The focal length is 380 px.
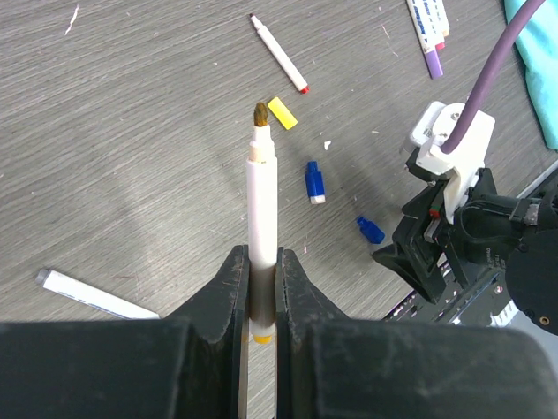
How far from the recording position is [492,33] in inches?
19.87

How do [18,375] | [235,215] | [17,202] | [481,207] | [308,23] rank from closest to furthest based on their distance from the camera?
1. [18,375]
2. [17,202]
3. [481,207]
4. [235,215]
5. [308,23]

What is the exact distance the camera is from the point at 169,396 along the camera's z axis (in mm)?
31

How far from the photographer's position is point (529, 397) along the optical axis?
0.102 feet

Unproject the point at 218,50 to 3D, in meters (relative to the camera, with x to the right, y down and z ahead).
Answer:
(-0.053, -0.139, 0.332)

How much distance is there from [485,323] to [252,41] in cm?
42.7

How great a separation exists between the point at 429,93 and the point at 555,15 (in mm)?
231

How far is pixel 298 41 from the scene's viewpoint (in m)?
0.370

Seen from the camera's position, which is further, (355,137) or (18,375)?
(355,137)

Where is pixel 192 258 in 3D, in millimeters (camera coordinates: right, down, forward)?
(-72, 41, 317)

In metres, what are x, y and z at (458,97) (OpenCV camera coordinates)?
(0.218, -0.136, 0.472)

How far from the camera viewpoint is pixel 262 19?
35.2cm

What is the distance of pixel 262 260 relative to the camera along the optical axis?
0.387ft

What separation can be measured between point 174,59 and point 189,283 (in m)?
0.186

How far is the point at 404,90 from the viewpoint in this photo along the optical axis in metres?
0.432

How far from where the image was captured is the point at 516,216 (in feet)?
0.865

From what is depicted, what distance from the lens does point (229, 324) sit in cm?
7.4

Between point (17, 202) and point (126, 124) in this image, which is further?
point (126, 124)

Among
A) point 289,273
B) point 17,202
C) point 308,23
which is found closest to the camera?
point 289,273

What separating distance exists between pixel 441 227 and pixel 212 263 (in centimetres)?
18.4

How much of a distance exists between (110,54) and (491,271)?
0.487m

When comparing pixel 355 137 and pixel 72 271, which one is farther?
pixel 355 137

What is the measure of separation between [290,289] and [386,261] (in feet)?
0.991
